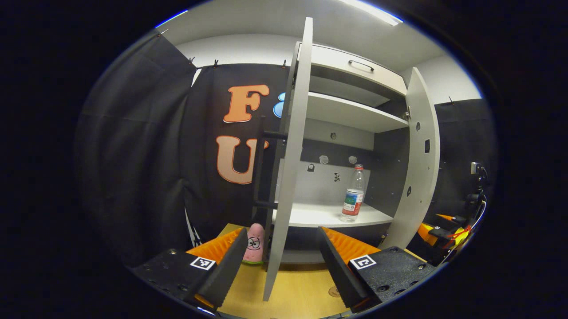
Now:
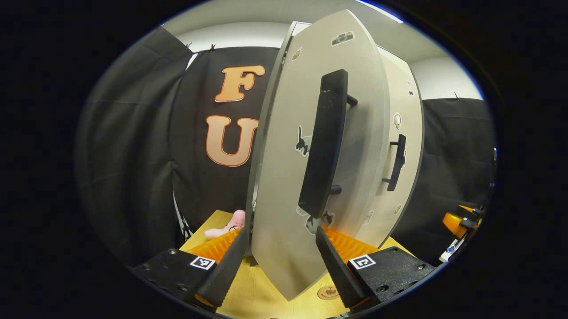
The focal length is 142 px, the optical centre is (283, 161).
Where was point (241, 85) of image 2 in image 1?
[248, 105]
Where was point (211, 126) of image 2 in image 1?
[221, 145]
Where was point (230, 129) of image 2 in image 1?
[239, 149]
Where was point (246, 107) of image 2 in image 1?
[253, 128]
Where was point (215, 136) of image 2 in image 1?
[225, 156]
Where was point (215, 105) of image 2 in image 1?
[224, 125]
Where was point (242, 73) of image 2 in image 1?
[248, 92]
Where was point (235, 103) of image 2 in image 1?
[243, 123]
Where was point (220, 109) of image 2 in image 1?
[229, 129]
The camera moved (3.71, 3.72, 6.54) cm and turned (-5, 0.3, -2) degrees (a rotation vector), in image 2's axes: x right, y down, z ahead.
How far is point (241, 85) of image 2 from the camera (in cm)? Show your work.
In image 1: (248, 105)
Lens distortion: too large to triangulate
Depth ≈ 68.6 cm
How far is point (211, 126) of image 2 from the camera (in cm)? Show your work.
In image 1: (221, 145)
Lens distortion: too large to triangulate
Depth ≈ 70.1 cm
